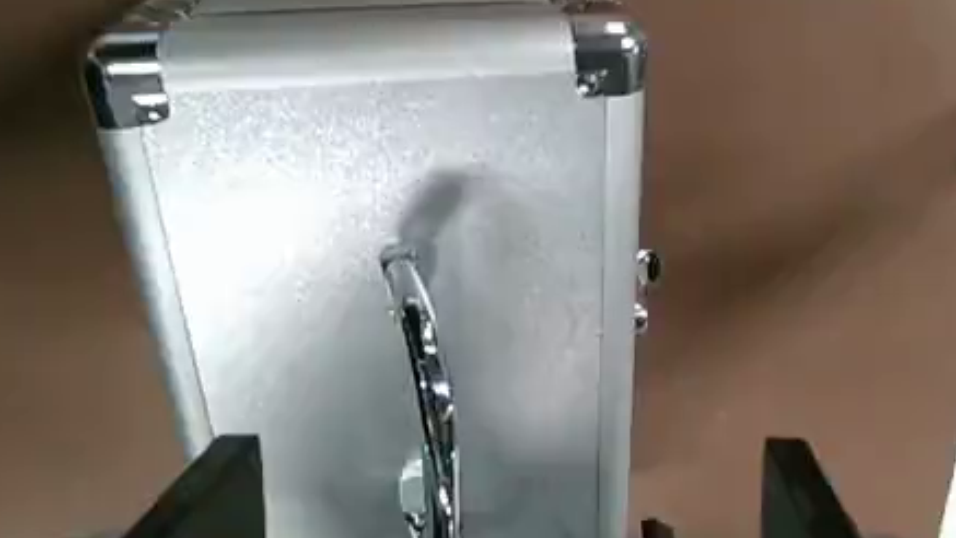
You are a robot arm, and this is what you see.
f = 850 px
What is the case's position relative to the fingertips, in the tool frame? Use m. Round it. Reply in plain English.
Getting the fingertips onto the case requires moving 0.05 m to the left, 0.05 m up and 0.09 m forward.
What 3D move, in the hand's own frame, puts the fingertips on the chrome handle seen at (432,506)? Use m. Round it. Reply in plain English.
To touch the chrome handle, the robot must shift its gripper 0.03 m to the left, 0.06 m down and 0.08 m forward.
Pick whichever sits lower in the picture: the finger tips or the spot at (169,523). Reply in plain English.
The spot at (169,523) is lower in the picture.
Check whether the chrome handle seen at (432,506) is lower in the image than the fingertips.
Yes.
